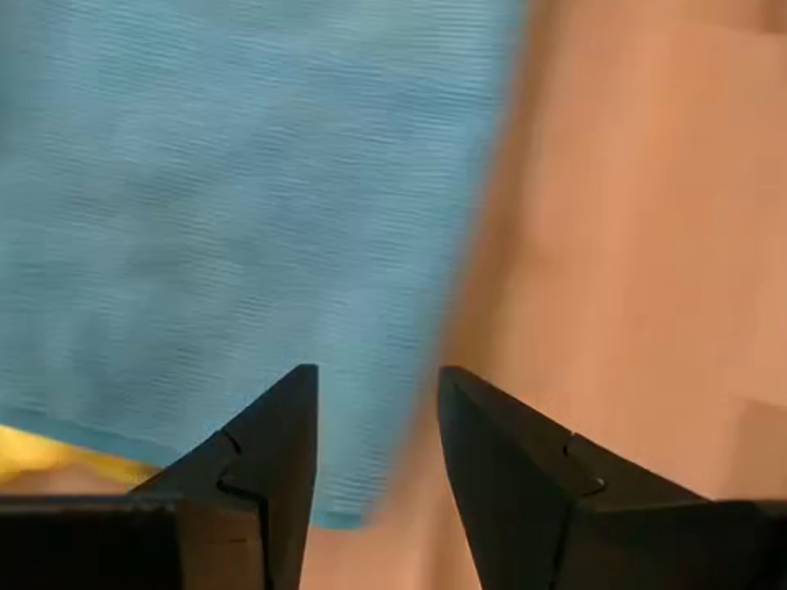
If the wrist turned the camera away from the light blue towel @ (176, 172), would it be turning right or left?
right
In a left-right mirrored copy of this photo, which side shows the light blue towel @ (176, 172), left or right?
right
